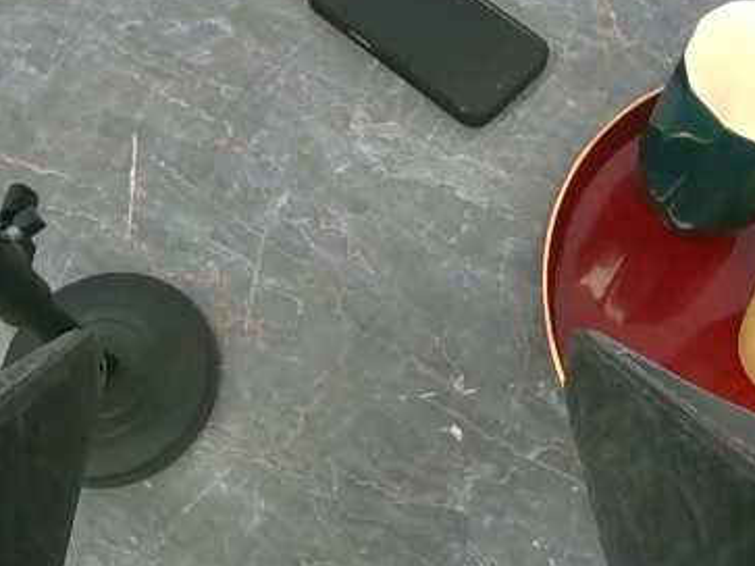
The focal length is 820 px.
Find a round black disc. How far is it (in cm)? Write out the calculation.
Position in the image: (161, 394)
Opposite edges: (128, 274), (159, 471)
Apparent size = sqrt((159 - 128)^2 + (471 - 274)^2) = 199 px
Real size: about 10.7 cm
Depth = focal length * real size / apparent size = 820 * 10.7 / 199 = 44.1 cm
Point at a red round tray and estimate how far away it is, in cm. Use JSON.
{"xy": [660, 290], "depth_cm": 43.7}
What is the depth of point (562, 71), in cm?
50.2
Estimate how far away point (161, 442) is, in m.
0.40
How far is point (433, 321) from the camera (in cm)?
43.6
